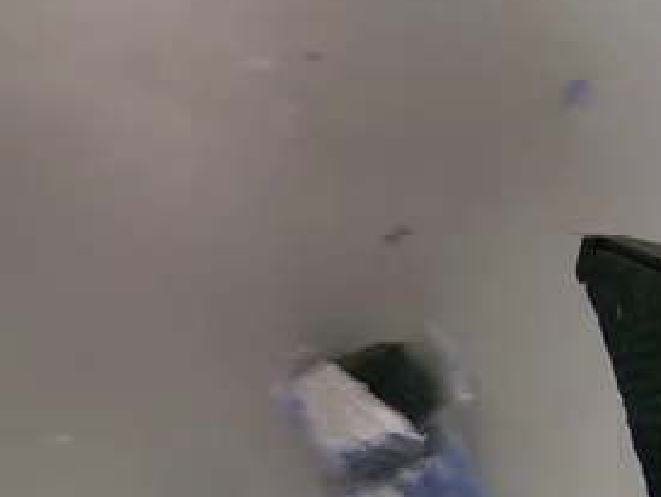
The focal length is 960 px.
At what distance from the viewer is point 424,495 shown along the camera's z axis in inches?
5.42

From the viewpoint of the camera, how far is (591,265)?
0.109 meters

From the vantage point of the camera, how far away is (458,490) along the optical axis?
5.50 inches

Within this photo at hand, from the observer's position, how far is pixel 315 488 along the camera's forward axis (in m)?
0.135

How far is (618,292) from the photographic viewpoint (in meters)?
0.103

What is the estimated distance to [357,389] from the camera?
139mm

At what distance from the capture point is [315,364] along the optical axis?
13.9cm

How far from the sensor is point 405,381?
0.466ft
